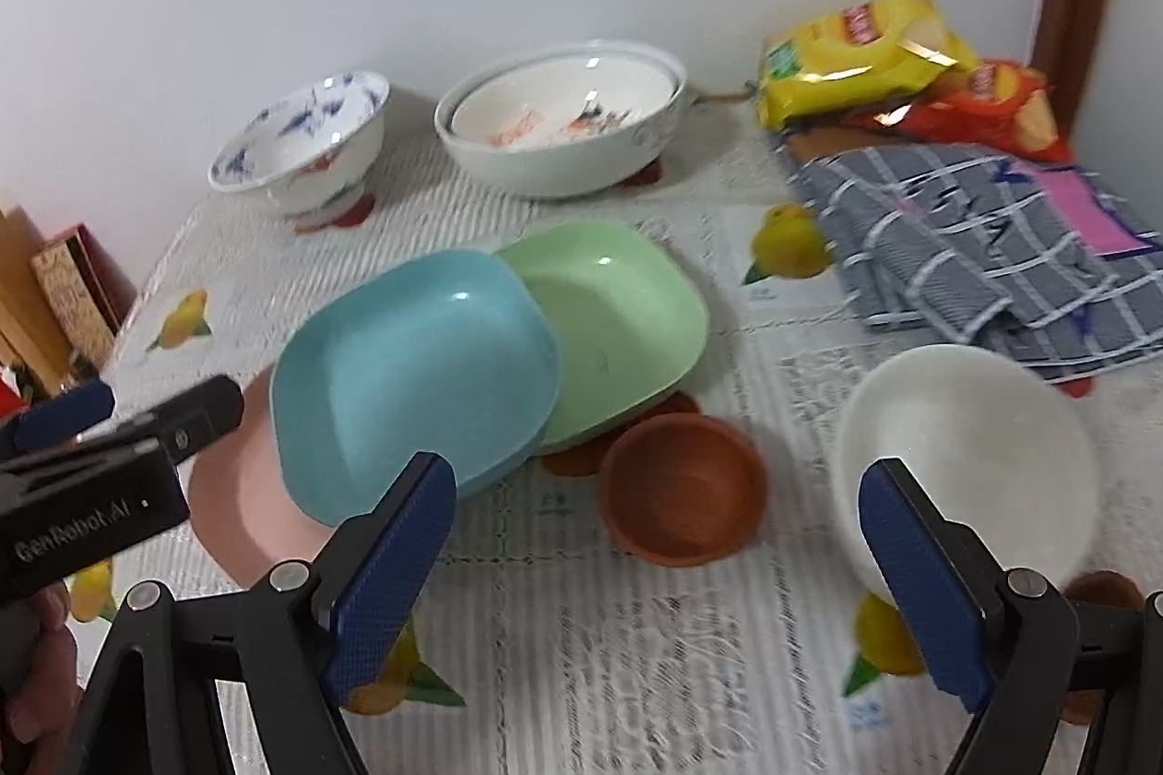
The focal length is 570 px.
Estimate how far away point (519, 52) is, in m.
0.483
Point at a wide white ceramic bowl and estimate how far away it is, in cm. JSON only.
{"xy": [329, 128], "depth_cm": 46.8}
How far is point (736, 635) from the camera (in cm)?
20.9
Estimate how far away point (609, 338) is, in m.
0.322
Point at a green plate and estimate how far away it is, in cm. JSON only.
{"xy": [626, 315], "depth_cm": 33.3}
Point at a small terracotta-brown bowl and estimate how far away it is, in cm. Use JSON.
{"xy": [682, 494], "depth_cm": 24.7}
